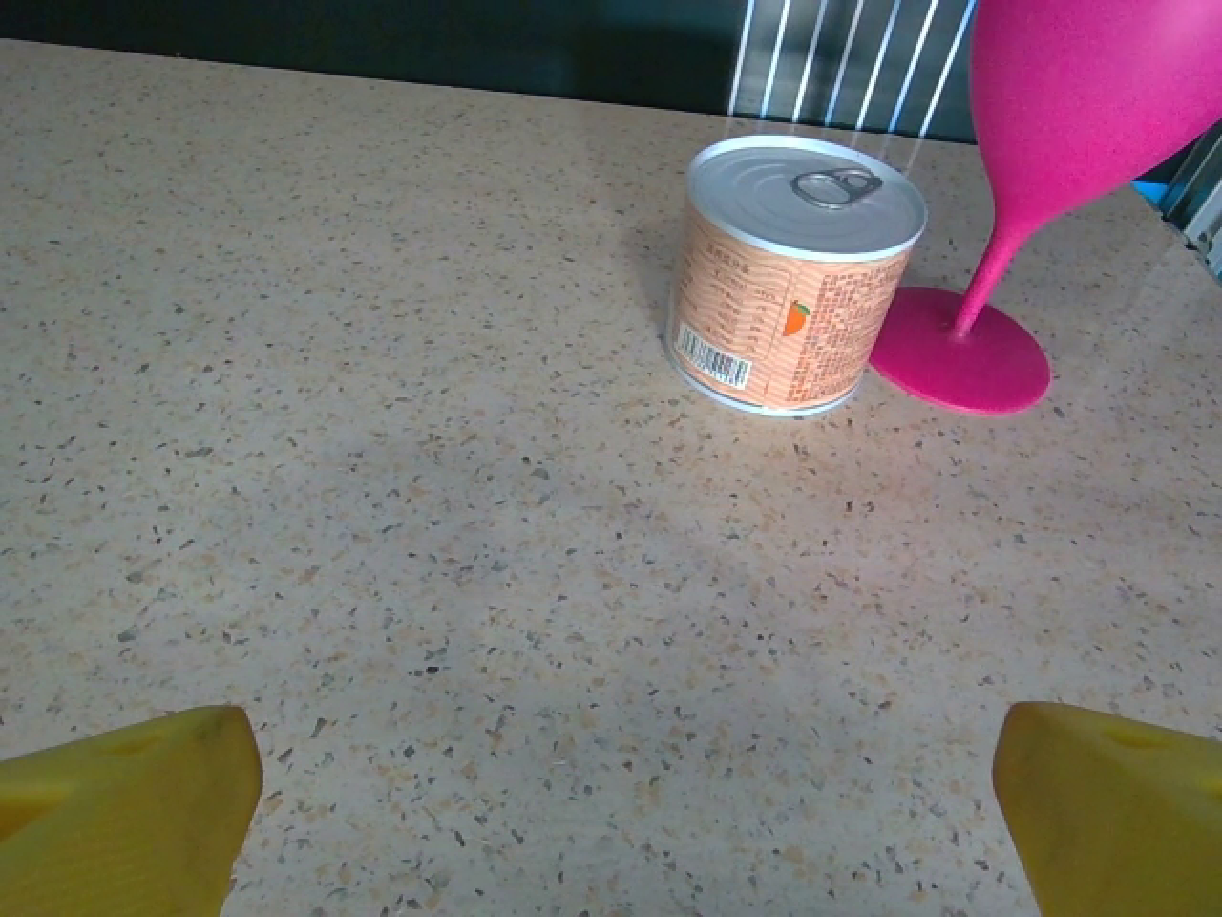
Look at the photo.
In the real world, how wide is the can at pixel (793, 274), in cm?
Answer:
About 6.7 cm across.
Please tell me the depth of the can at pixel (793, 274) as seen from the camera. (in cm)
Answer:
Depth: 22.0 cm.
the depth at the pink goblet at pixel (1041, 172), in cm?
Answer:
About 22.4 cm.
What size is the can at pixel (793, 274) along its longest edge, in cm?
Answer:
Probably 9.6 cm.
